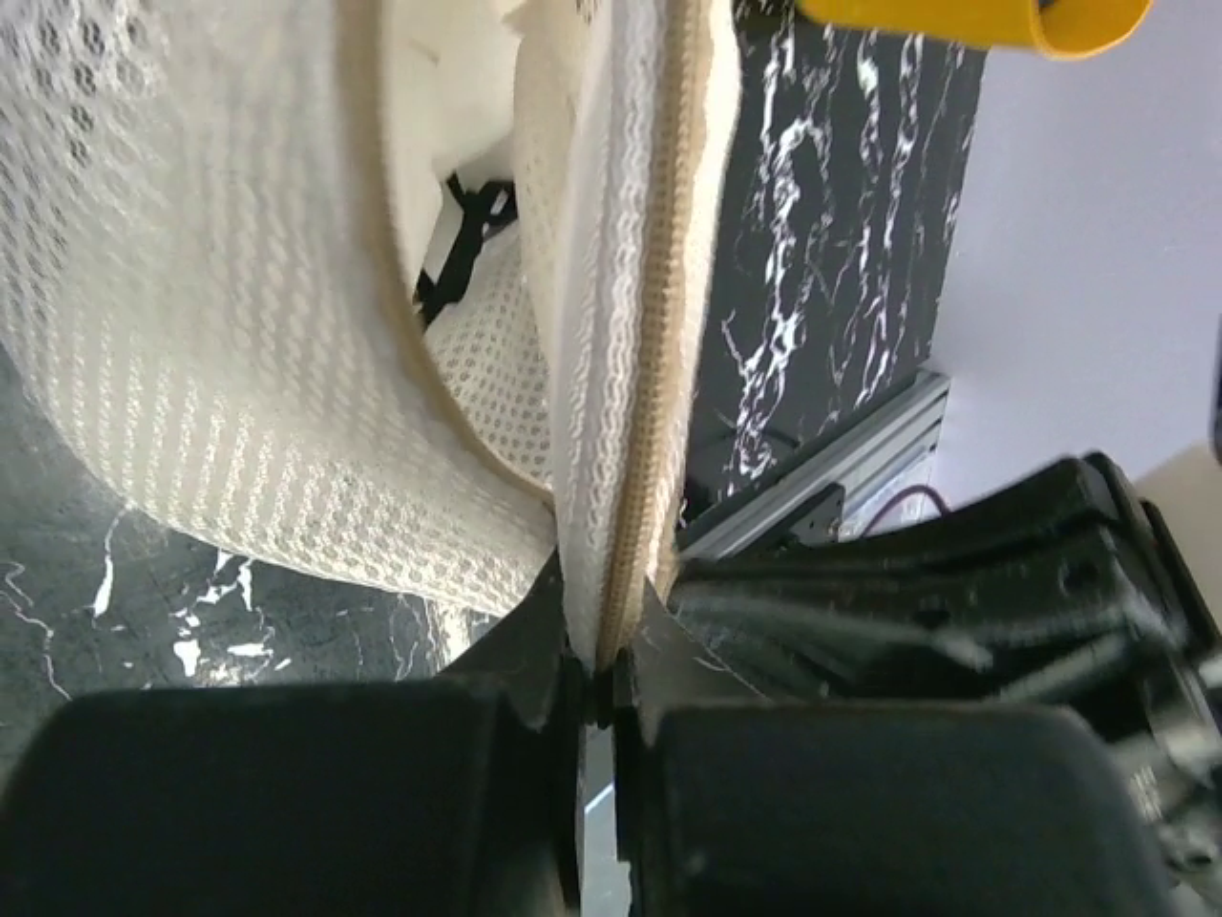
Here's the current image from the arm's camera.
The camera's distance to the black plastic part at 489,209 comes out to 10 inches.
